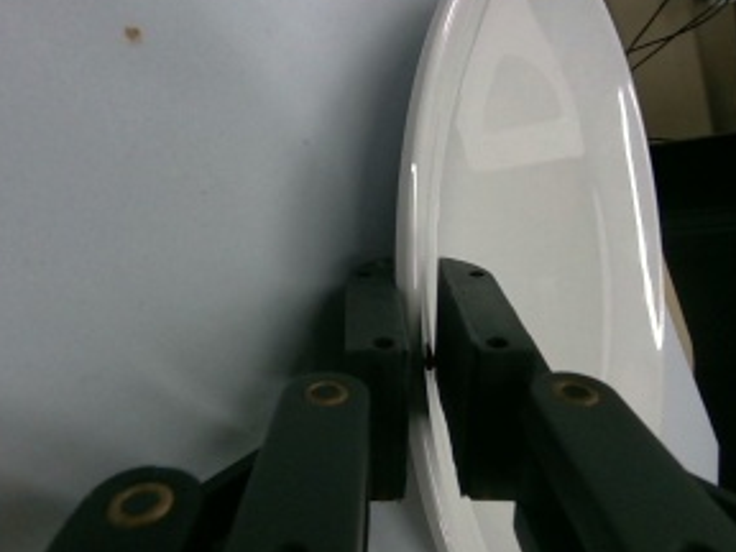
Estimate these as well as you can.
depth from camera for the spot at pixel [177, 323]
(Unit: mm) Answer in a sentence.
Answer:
The distance between the lens and the spot at pixel [177, 323] is 80 millimeters.
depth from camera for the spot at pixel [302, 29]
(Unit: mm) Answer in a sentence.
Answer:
The distance between the lens and the spot at pixel [302, 29] is 104 millimeters.
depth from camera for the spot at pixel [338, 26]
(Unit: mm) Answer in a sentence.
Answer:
The distance between the lens and the spot at pixel [338, 26] is 112 millimeters.
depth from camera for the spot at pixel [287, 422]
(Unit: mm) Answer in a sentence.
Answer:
The distance between the lens and the spot at pixel [287, 422] is 60 millimeters.
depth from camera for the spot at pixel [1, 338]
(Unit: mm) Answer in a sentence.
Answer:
The distance between the lens and the spot at pixel [1, 338] is 62 millimeters.
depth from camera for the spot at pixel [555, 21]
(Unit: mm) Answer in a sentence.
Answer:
The distance between the lens and the spot at pixel [555, 21] is 179 millimeters.
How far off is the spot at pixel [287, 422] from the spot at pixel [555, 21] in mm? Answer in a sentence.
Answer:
The real-world distance between the spot at pixel [555, 21] and the spot at pixel [287, 422] is approximately 170 millimeters.
